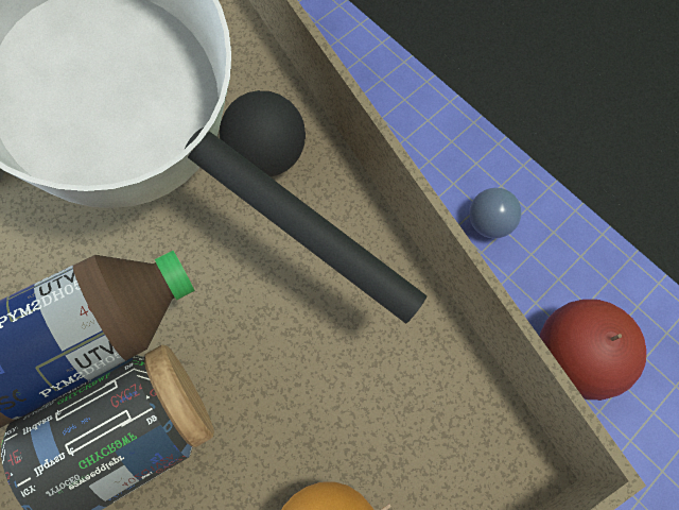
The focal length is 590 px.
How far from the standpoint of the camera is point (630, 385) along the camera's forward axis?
1.298 ft

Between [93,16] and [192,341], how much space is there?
0.250 meters

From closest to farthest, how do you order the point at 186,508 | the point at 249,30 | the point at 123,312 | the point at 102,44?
1. the point at 123,312
2. the point at 186,508
3. the point at 102,44
4. the point at 249,30

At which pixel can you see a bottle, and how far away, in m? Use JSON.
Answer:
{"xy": [81, 326], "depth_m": 0.337}

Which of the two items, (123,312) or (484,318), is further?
(484,318)

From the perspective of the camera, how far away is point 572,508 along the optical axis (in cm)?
36.4

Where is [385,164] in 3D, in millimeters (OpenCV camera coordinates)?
(35, -68, 446)

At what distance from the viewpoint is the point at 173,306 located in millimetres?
447

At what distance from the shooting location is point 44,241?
461mm

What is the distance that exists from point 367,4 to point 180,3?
3.525 ft

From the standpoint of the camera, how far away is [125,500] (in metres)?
0.400

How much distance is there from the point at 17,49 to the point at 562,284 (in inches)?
17.43

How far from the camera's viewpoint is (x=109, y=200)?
392 mm

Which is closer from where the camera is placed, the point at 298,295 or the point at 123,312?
the point at 123,312

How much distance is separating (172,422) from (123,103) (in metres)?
0.235

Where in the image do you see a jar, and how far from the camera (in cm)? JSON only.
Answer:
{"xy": [106, 436], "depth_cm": 34.3}

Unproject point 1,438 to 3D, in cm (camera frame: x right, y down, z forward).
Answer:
(-23.4, 12.7, 41.0)

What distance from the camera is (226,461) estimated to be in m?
0.411

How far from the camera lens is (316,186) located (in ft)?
1.596

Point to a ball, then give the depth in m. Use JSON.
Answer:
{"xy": [264, 131], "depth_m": 0.431}
